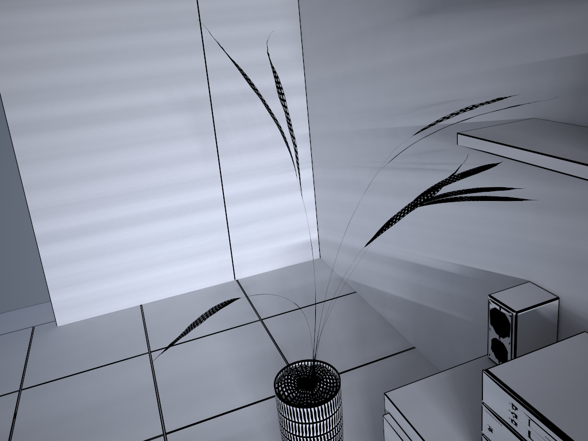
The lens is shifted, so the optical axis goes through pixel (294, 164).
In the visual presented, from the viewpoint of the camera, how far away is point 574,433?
3.27 ft

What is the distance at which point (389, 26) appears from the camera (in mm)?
2155

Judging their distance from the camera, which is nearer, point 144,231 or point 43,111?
point 43,111

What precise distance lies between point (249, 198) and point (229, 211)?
0.14m

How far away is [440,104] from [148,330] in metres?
1.99

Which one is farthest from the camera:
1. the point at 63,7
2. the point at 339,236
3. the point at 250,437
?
the point at 339,236

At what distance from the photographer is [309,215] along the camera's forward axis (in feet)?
11.1

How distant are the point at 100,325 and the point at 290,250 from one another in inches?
48.8

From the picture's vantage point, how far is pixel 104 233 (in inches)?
115

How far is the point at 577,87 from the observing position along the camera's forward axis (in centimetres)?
136

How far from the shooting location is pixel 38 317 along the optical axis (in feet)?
10.0

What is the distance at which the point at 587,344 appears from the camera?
4.10 feet

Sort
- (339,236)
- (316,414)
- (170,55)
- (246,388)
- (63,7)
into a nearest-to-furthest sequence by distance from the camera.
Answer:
1. (316,414)
2. (246,388)
3. (63,7)
4. (170,55)
5. (339,236)

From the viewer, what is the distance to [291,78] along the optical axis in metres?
3.12

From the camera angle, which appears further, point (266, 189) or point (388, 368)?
point (266, 189)

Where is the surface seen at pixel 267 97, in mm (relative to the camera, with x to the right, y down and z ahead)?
(-163, -405, 3088)

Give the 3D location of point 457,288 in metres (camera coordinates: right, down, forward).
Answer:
(0.66, 0.50, 2.03)

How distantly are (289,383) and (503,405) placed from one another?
0.71 metres

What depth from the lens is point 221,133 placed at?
3.03m

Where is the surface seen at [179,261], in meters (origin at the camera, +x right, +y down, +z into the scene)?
(-0.70, 0.60, 3.11)

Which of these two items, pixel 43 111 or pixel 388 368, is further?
pixel 43 111

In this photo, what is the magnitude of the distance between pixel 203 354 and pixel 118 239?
865 mm

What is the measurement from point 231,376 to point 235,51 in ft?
5.75
